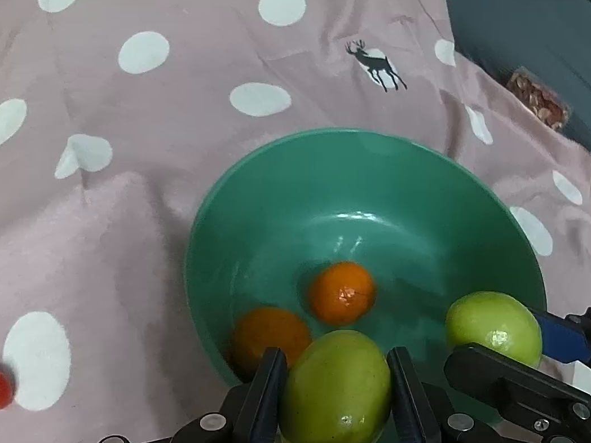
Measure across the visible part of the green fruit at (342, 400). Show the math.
Physical size ≈ 3.2 cm
Opposite edges: (285, 385), (390, 414)
Size in the image = √((390 - 285)² + (414 - 385)²) = 109 px
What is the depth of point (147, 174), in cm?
23.0
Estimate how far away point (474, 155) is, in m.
0.40
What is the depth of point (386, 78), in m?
0.43
